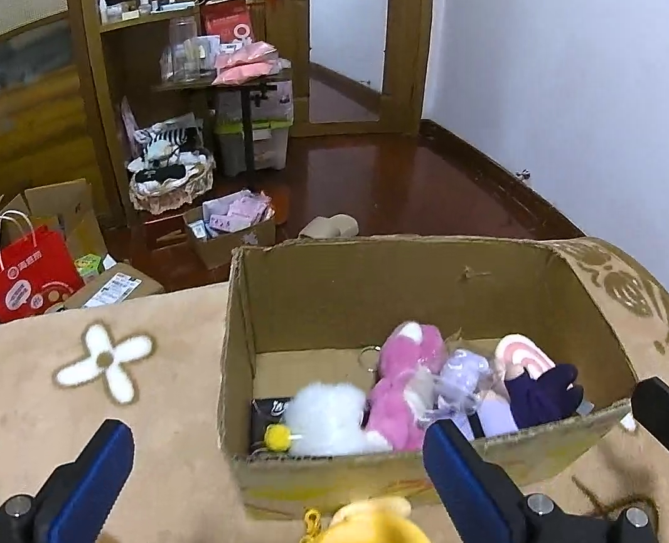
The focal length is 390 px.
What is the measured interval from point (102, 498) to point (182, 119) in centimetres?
139.0

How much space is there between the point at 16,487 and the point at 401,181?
1.644 m

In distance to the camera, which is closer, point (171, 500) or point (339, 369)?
point (171, 500)

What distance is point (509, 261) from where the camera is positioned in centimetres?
27.9

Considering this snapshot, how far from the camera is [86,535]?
0.194 ft

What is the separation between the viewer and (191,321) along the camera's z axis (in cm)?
32.7

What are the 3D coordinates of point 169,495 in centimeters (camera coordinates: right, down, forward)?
(-10.7, 14.7, 20.8)

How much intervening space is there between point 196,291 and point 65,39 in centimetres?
106.1

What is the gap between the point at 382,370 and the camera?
251mm

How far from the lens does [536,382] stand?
201 mm

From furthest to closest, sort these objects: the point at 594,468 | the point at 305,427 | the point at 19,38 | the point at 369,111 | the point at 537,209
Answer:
the point at 369,111 → the point at 537,209 → the point at 19,38 → the point at 594,468 → the point at 305,427

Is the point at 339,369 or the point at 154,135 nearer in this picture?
the point at 339,369

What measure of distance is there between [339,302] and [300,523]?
0.513 feet

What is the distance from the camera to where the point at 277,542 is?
19.4 centimetres

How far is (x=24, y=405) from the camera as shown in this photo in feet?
0.777

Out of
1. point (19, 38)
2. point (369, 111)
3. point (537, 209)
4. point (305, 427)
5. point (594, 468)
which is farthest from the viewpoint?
point (369, 111)

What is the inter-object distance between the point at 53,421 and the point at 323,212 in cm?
119.1

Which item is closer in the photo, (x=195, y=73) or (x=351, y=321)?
(x=351, y=321)

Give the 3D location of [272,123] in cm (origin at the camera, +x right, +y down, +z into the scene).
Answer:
(-21.7, -56.2, 137.8)

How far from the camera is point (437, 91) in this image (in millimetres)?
1916

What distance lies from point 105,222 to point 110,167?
21.6 centimetres

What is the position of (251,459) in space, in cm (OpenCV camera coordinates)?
(-3.1, 7.3, 13.6)

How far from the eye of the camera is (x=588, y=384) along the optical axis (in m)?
0.226
